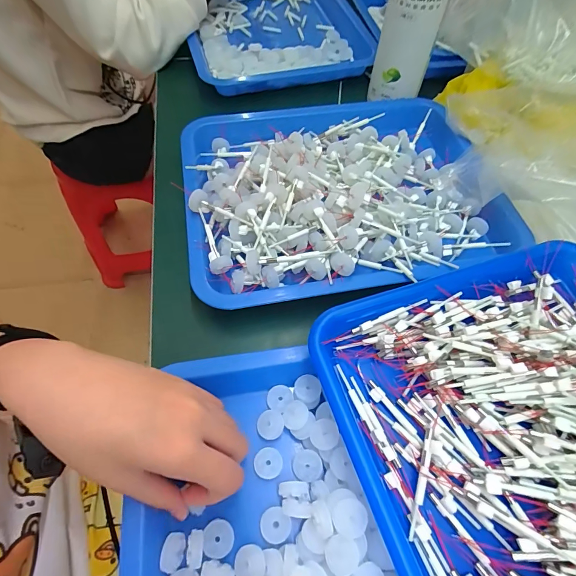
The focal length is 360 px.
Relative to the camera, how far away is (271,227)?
0.336 m

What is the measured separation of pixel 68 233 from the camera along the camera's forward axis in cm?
130.2

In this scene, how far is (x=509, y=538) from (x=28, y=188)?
1691mm

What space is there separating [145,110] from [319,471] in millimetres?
820

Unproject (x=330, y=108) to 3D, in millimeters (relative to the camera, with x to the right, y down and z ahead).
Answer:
(54, -225, 452)

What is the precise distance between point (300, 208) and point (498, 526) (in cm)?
28.2

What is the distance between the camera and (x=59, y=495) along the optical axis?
1.204 feet

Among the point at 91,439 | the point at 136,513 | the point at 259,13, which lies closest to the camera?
the point at 91,439

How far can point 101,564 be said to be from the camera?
36.2cm

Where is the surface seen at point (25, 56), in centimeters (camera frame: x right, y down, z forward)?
(-43.5, -38.3, 59.7)

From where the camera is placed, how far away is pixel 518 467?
8.78 inches

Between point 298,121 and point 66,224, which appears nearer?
point 298,121

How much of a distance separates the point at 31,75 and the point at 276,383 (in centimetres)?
70.8

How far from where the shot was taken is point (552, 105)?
37.1 centimetres

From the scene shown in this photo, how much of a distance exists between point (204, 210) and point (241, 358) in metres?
0.154

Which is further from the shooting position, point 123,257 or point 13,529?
point 123,257

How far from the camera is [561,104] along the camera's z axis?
37.0 cm

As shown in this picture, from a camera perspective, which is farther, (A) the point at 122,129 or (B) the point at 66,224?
(B) the point at 66,224

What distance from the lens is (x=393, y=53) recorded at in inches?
17.18

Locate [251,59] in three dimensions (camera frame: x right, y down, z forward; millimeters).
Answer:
(-54, -340, 537)

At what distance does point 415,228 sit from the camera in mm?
368

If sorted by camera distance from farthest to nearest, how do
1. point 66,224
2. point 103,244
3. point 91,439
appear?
point 66,224
point 103,244
point 91,439

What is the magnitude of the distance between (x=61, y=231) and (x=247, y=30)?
1064mm
